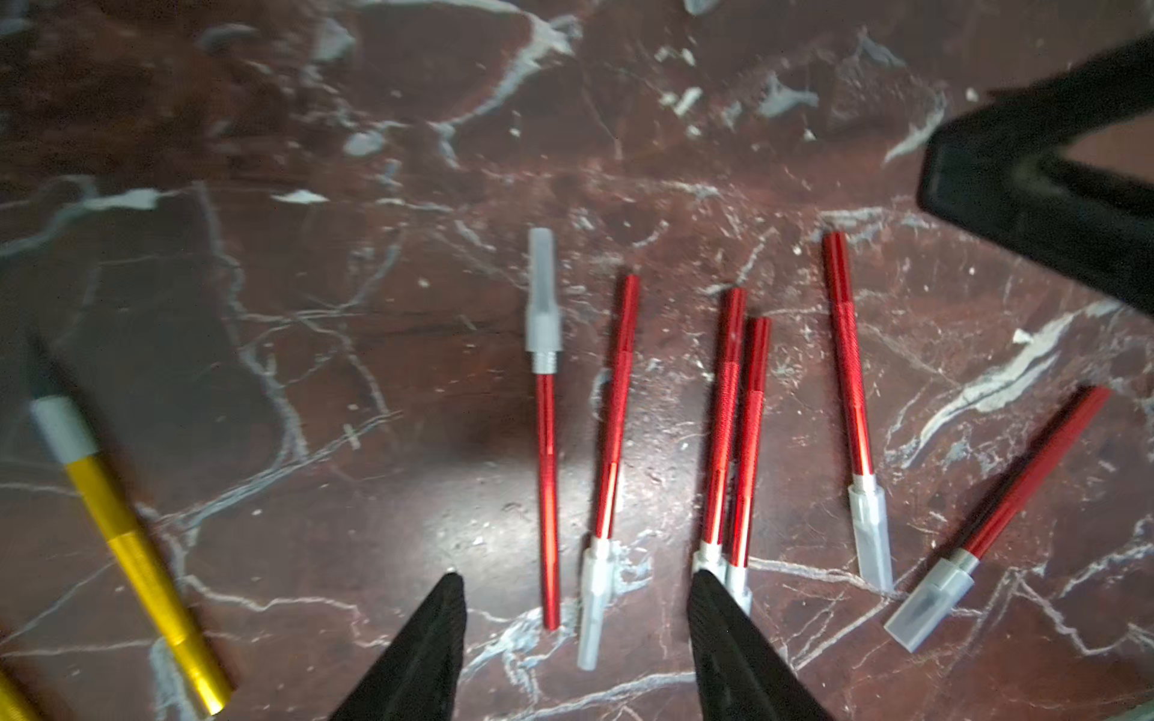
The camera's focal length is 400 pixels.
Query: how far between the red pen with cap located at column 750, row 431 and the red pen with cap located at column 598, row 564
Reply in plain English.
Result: The distance from the red pen with cap located at column 750, row 431 to the red pen with cap located at column 598, row 564 is 3.0 inches.
